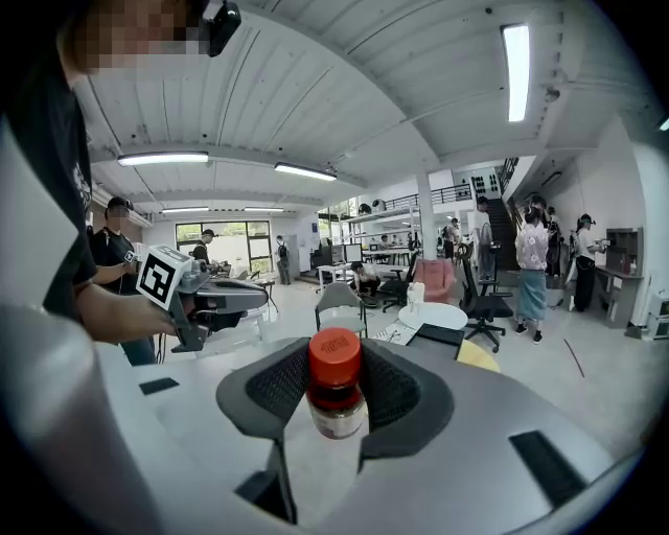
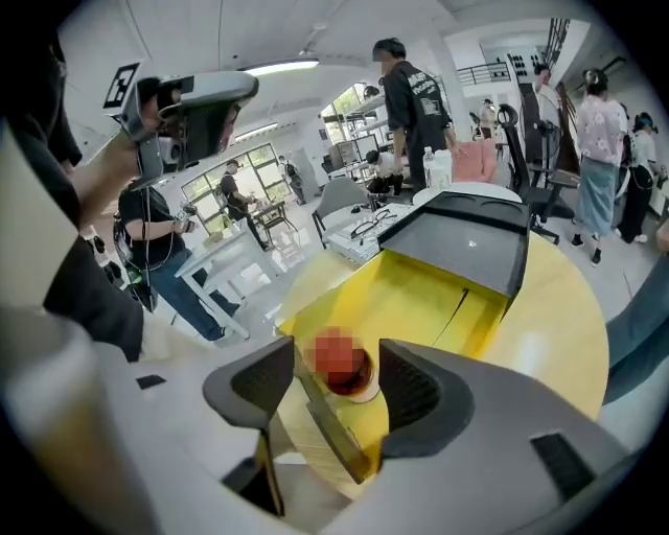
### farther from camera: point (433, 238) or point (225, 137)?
point (433, 238)

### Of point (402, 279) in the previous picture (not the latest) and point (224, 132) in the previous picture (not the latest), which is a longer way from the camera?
point (402, 279) in the previous picture (not the latest)

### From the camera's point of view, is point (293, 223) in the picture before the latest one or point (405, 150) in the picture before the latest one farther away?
point (293, 223) in the picture before the latest one

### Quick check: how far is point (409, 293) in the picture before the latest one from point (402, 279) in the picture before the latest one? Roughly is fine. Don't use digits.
one hundred eighty-eight centimetres

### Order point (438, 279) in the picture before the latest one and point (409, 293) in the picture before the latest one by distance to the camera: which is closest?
point (409, 293) in the picture before the latest one

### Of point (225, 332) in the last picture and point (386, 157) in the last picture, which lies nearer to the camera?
point (225, 332) in the last picture

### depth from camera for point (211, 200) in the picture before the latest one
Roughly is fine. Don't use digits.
three hundred twenty-five centimetres

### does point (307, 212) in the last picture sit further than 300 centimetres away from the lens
yes

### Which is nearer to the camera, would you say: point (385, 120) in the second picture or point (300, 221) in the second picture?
point (385, 120) in the second picture

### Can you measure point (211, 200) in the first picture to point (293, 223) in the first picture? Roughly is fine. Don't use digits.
two hundred ninety-six centimetres

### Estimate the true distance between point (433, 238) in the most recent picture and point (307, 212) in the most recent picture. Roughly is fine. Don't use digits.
four hundred seventeen centimetres

